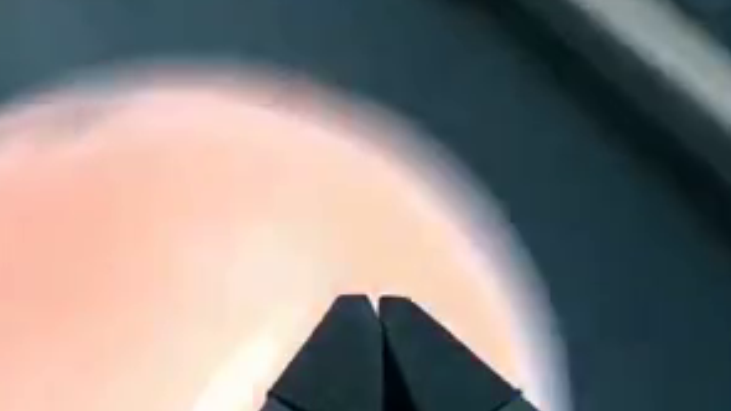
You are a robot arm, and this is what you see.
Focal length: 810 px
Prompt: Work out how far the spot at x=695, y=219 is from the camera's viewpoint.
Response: About 12.5 inches

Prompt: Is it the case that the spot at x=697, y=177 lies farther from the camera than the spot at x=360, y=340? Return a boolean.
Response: True

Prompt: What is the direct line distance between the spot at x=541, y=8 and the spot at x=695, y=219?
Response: About 4.2 inches

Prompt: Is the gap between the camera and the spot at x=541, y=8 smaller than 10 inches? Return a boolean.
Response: False

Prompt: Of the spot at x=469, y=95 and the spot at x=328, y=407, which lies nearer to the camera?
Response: The spot at x=328, y=407

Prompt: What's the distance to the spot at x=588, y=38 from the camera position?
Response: About 13.4 inches

